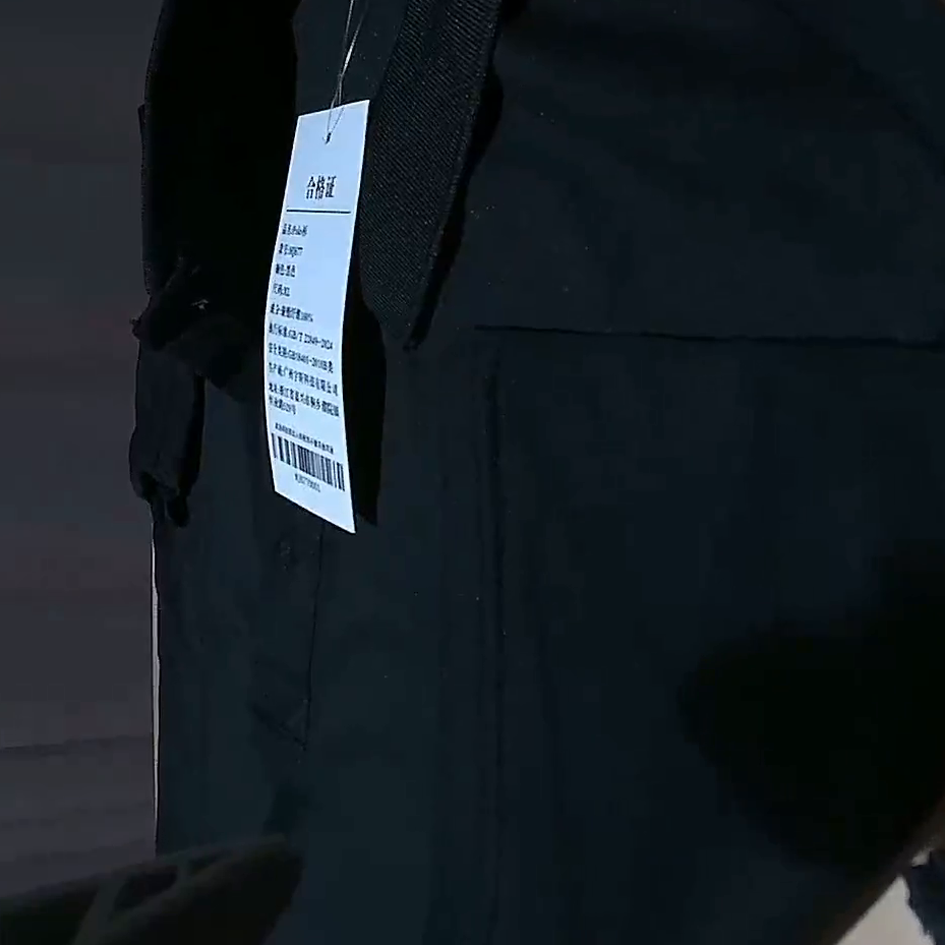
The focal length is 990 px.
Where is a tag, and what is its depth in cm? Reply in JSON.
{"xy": [312, 254], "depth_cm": 25.2}
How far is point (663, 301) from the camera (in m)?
0.150
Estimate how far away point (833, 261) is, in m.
0.120
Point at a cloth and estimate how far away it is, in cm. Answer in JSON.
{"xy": [773, 353], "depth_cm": 13.0}
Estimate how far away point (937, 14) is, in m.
0.103
